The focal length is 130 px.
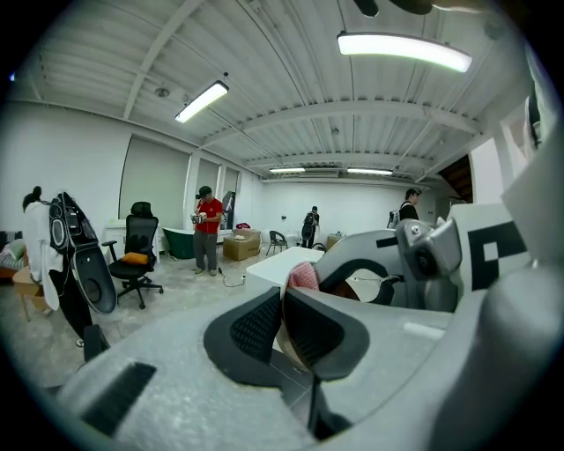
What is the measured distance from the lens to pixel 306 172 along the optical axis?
4.601 meters

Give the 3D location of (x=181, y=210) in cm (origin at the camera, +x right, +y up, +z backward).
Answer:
(-257.5, 24.5, -294.4)

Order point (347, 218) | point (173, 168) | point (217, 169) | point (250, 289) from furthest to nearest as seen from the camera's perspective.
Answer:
point (347, 218) > point (217, 169) > point (173, 168) > point (250, 289)

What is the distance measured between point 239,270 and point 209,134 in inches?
126.37

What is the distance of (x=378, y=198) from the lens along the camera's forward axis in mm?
3960

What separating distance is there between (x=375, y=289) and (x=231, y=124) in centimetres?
400.9

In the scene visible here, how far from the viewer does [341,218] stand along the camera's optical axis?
4.472 m

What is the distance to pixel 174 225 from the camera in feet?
9.147

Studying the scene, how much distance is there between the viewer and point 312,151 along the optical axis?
3.400 m

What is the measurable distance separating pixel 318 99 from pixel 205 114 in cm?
201.9

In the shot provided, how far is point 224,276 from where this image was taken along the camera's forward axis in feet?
6.982

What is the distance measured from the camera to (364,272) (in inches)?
109.31

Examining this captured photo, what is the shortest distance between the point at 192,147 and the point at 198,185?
3.407 feet

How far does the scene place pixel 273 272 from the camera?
4.428 feet

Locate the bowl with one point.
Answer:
(288,349)

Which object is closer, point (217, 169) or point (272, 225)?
point (217, 169)

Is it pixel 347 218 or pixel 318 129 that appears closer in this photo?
pixel 318 129

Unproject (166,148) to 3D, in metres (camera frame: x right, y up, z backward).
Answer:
(-2.714, 1.705, -2.312)

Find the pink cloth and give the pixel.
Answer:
(303, 276)
